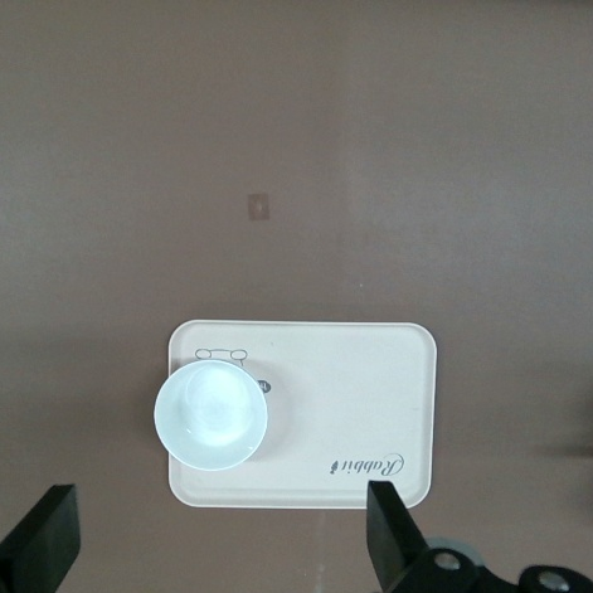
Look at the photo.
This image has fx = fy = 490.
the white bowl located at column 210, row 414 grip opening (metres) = 0.12
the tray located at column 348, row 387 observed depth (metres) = 0.57
